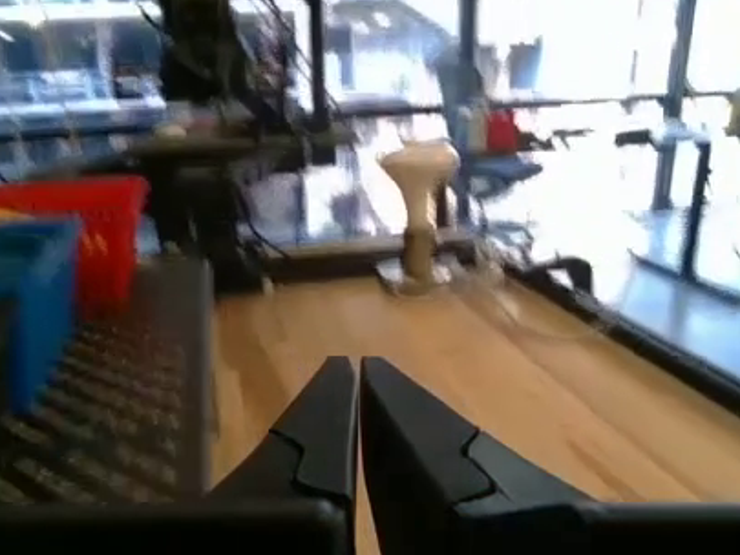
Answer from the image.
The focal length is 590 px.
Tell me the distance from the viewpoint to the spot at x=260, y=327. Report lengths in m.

0.631 m

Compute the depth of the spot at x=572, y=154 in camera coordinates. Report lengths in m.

2.782 m

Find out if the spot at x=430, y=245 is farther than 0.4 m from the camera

yep

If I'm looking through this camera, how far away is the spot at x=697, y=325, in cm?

290.9 cm

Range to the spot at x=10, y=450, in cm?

18.6 cm

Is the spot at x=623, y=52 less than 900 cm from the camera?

yep

